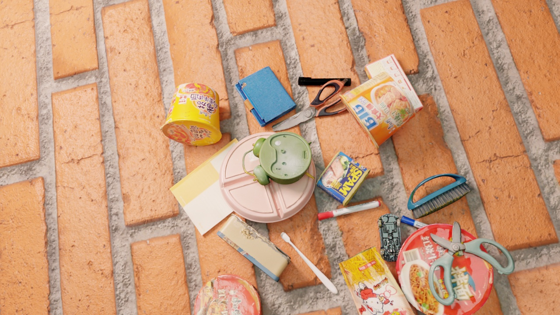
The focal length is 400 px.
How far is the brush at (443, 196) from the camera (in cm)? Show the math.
Edge pixels: (407, 207), (465, 178)
Actual size across the view ≈ 14.5 cm
Apparent size = √((465 - 407)² + (207 - 178)²) = 65 px
Depth = focal length × actual size / apparent size = 400 × 14.5 / 65 = 89.2 cm
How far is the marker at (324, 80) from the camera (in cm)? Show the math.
Edge pixels: (298, 81), (351, 81)
Actual size across the view ≈ 13.3 cm
Apparent size = 351 - 298 = 53 px
Depth = focal length × actual size / apparent size = 400 × 13.3 / 53 = 100.4 cm
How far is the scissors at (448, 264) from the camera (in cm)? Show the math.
Edge pixels: (432, 293), (509, 252)
Actual size across the view ≈ 17.6 cm
Apparent size = √((509 - 432)² + (293 - 252)²) = 87 px
Depth = focal length × actual size / apparent size = 400 × 17.6 / 87 = 80.9 cm
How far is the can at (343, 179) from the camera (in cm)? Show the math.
Edge pixels: (354, 159), (328, 194)
Actual size across the view ≈ 9.8 cm
Apparent size = √((354 - 328)² + (194 - 159)²) = 44 px
Depth = focal length × actual size / apparent size = 400 × 9.8 / 44 = 89.1 cm
